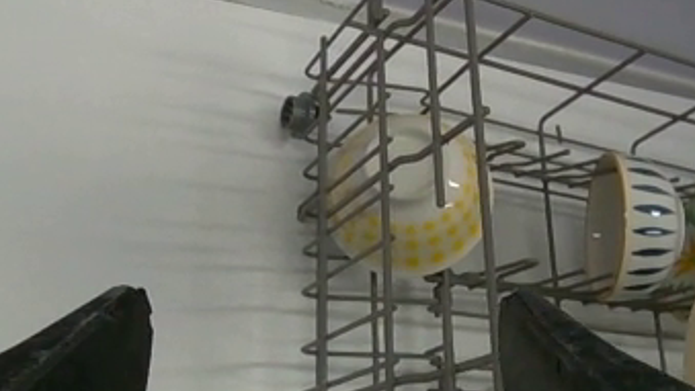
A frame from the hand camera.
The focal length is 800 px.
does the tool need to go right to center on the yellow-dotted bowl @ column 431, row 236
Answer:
Yes
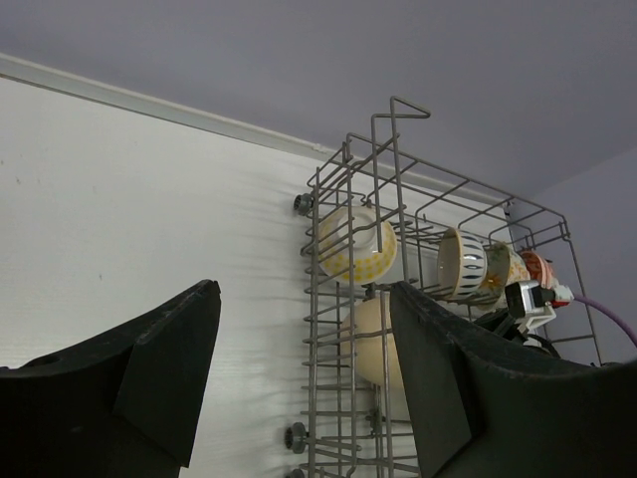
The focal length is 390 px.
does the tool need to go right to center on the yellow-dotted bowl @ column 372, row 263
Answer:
Yes
